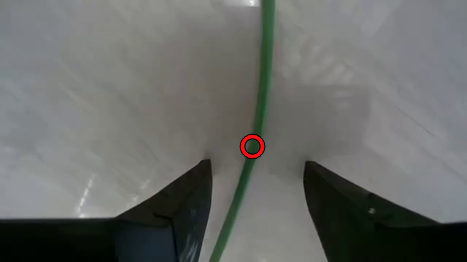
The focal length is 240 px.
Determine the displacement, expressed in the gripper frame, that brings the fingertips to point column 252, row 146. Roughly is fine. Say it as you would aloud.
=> Left four millimetres; up twelve millimetres; forward one millimetre
